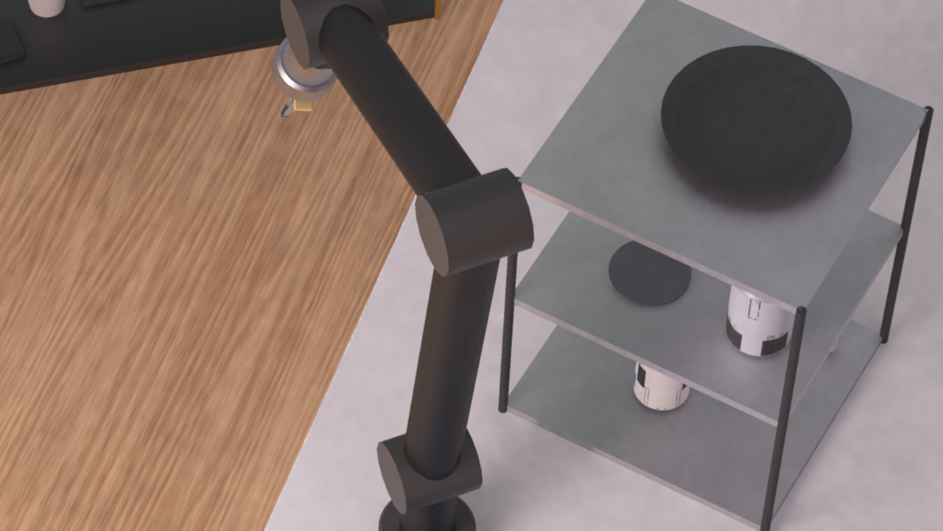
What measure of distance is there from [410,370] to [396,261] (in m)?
0.162

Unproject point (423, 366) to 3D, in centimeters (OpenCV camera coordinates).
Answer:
(-5.1, 10.7, 403.8)

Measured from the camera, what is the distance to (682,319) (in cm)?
433.3

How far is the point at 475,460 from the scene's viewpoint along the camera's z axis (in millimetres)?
4255

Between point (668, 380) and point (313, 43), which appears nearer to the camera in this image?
point (313, 43)

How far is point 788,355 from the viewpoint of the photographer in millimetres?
4150

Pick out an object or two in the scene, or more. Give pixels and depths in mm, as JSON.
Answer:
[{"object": "plate", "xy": [756, 119], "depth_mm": 4232}]

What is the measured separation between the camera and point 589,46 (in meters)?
4.864

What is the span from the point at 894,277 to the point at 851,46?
482mm

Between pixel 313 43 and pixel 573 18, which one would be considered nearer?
pixel 313 43

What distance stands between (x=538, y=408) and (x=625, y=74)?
0.460m

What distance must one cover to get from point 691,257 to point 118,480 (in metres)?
1.381

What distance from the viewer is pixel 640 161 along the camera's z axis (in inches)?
165.25

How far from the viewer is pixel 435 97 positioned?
5.683 metres

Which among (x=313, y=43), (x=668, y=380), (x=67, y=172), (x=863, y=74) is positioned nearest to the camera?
(x=313, y=43)

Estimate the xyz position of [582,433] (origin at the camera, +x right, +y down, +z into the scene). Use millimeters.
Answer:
(130, 196, 4493)

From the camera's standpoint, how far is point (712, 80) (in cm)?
425.6

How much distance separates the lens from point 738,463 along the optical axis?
14.680 feet
